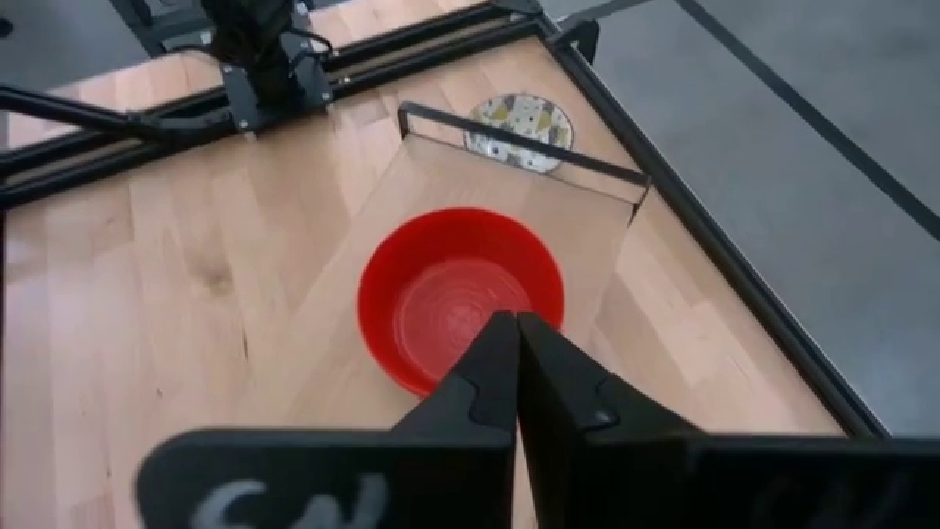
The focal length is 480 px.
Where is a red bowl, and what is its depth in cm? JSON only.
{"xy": [461, 265], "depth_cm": 33.4}
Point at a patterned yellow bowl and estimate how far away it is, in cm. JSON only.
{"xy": [523, 115], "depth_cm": 57.1}
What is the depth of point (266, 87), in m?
0.590
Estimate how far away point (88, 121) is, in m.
0.533
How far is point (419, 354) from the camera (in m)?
0.310
